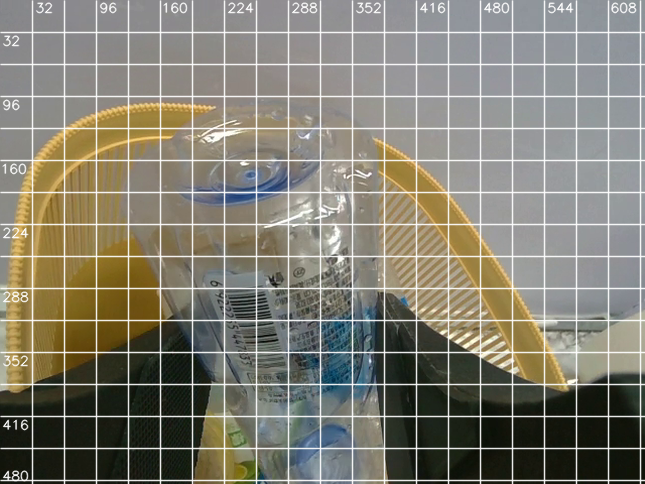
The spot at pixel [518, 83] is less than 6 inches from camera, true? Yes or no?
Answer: No
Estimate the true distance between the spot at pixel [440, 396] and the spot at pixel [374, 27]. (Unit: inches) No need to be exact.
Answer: About 11 inches
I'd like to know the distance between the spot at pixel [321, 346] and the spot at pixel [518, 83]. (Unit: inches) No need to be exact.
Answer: About 13 inches
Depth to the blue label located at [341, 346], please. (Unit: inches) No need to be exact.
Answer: About 4 inches
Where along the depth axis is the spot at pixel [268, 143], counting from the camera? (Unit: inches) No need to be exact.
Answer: About 4 inches
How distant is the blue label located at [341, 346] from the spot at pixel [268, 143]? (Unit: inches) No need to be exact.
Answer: About 2 inches
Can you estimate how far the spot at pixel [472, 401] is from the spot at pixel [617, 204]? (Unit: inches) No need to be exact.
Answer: About 23 inches
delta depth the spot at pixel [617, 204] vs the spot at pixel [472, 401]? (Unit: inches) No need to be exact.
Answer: About 19 inches
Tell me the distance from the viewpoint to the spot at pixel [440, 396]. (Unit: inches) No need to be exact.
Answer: About 3 inches
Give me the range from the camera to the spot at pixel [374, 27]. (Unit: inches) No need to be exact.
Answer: About 11 inches
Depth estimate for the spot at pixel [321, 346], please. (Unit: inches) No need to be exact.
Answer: About 4 inches
